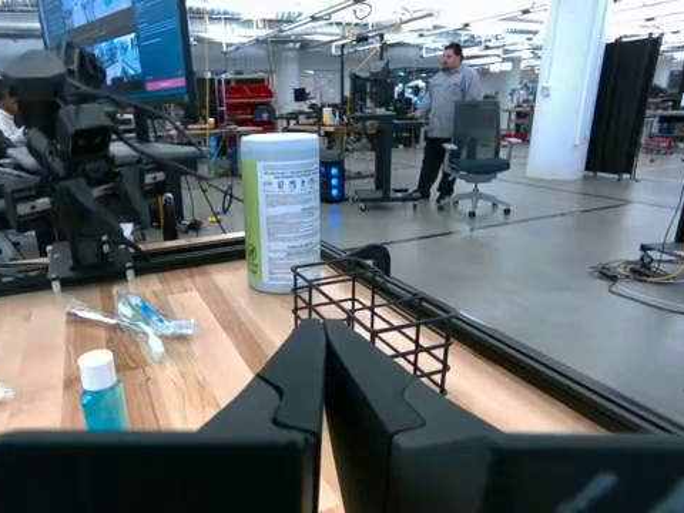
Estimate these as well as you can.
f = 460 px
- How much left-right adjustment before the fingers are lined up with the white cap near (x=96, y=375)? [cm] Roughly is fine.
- Left 13 cm.
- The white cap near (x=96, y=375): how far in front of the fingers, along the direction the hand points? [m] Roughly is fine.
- 0.15 m.
